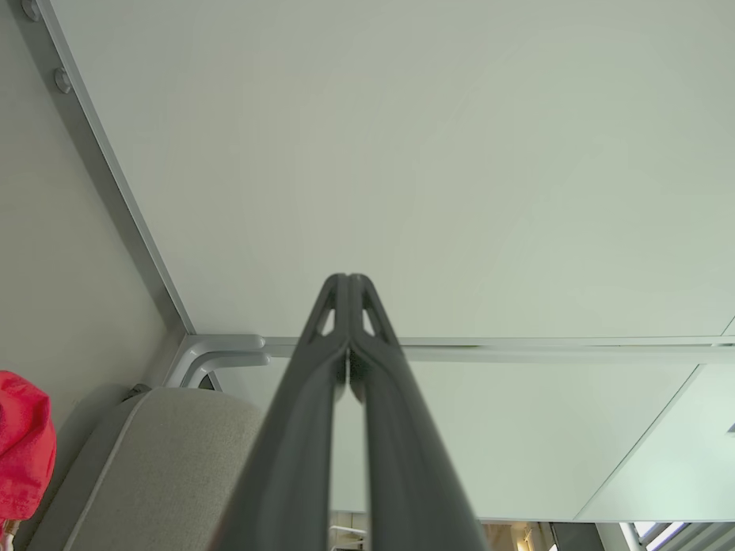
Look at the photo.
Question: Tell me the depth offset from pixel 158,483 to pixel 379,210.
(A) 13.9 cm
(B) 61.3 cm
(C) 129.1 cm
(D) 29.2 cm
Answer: (A)

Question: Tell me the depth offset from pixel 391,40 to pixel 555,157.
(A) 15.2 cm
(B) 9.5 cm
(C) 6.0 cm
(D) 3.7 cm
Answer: (B)

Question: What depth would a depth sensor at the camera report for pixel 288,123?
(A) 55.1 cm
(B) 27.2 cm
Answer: (A)

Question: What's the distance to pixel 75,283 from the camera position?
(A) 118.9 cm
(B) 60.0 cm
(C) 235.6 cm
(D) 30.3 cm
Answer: (B)

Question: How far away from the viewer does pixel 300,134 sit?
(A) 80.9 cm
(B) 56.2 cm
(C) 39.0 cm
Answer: (B)

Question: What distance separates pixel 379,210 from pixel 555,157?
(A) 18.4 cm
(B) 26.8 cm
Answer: (B)

